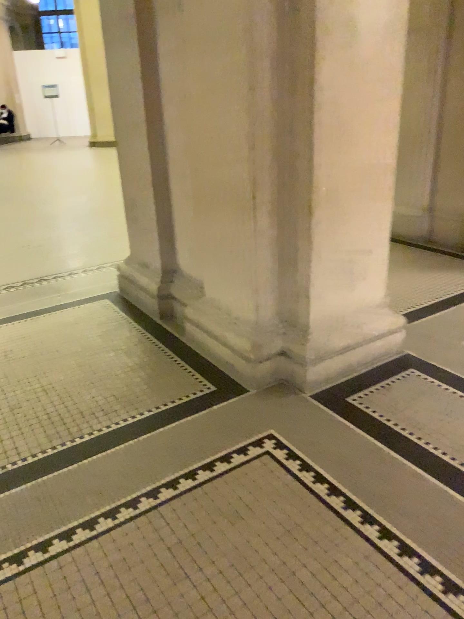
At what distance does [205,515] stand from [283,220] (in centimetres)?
135

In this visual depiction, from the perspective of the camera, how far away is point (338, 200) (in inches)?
93.5

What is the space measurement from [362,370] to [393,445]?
610mm

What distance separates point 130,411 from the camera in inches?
94.3

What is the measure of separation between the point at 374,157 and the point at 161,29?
1.28 m

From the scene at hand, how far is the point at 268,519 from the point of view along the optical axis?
5.73 feet

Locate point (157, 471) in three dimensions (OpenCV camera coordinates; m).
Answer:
(-0.29, 0.66, 1.99)

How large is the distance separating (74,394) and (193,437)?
72 cm

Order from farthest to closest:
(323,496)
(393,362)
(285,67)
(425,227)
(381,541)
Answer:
1. (425,227)
2. (393,362)
3. (285,67)
4. (323,496)
5. (381,541)

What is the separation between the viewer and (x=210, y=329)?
279 centimetres

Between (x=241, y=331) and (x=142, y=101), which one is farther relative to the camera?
(x=142, y=101)

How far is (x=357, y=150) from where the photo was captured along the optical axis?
7.71ft

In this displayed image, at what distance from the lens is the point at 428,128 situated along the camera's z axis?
4.43m

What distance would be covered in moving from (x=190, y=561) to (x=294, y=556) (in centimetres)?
33

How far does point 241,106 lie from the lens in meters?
2.18

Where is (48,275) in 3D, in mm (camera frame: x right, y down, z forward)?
(-1519, -225, 4254)

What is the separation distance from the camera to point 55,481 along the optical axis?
1970 mm

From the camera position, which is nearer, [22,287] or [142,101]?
[142,101]

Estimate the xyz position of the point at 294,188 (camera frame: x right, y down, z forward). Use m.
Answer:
(0.29, -0.52, 2.35)

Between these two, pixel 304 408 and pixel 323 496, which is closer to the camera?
pixel 323 496

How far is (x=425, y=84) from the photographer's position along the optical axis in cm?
434

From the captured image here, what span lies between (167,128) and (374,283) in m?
1.47

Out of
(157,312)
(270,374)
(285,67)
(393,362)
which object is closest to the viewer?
(285,67)
